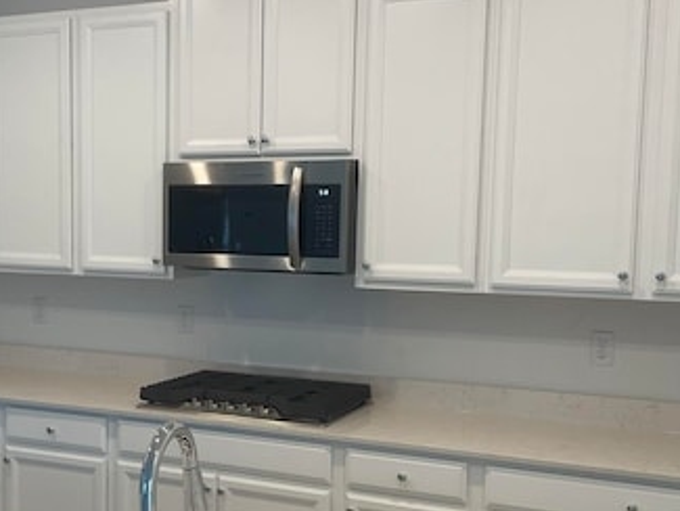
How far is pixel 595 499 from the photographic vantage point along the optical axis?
287cm

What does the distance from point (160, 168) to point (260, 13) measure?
2.22ft

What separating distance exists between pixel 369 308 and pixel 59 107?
1.44 meters

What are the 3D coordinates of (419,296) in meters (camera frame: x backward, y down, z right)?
(-3.68, 0.15, 0.29)

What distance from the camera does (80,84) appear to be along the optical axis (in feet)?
12.4

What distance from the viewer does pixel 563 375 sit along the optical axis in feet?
11.5

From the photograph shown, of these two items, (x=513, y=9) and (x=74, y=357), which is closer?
(x=513, y=9)

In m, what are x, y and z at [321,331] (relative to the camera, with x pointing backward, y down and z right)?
(-3.81, 0.30, -0.07)

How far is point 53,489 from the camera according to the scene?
140 inches

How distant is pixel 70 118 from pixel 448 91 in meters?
1.49

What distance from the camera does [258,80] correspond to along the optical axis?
3470 mm

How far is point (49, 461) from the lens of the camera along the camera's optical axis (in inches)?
140

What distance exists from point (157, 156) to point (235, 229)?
46cm

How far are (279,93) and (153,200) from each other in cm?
65

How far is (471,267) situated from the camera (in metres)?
3.26

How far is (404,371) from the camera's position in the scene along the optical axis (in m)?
3.71

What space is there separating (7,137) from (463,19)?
1873 mm

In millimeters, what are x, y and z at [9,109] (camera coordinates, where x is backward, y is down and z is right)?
(-3913, -589, -1332)

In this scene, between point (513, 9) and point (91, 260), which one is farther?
point (91, 260)

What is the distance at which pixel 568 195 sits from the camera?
3.14m

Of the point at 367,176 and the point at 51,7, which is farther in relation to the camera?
the point at 51,7
